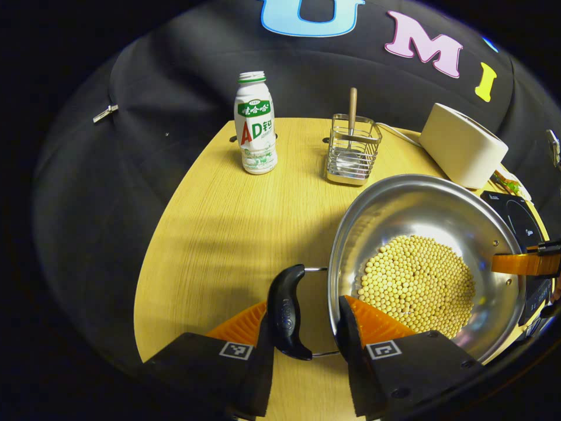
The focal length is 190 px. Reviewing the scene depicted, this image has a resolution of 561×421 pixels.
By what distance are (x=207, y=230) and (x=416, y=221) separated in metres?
0.285

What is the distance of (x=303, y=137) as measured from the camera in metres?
0.418

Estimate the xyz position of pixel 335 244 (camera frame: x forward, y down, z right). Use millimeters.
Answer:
(124, 27, 38)

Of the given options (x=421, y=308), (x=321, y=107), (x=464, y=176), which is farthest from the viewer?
(x=321, y=107)

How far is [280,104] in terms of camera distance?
52.5 cm

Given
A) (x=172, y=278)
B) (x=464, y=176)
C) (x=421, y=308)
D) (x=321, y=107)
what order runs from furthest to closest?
1. (x=321, y=107)
2. (x=464, y=176)
3. (x=172, y=278)
4. (x=421, y=308)

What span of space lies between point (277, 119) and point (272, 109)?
0.984 feet

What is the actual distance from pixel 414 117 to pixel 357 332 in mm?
794

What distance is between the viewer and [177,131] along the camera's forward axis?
54.3 centimetres

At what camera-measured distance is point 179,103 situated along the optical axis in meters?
0.457

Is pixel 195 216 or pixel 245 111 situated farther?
pixel 195 216

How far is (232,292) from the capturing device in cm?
18.9

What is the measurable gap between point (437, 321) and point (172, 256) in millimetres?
344

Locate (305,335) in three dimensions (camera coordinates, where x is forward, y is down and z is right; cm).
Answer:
(14.9, 14.3, 1.9)

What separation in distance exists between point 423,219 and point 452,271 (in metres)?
0.092

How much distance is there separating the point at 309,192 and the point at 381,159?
0.205 meters

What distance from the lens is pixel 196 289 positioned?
0.623 feet

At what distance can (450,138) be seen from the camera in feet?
0.861

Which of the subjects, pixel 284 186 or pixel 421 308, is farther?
pixel 284 186

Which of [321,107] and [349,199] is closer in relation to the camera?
[349,199]

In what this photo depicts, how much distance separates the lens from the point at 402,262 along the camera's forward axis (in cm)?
17.4

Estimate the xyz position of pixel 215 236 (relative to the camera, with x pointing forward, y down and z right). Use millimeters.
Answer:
(240, 39, -88)

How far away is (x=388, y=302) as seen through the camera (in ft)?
0.478
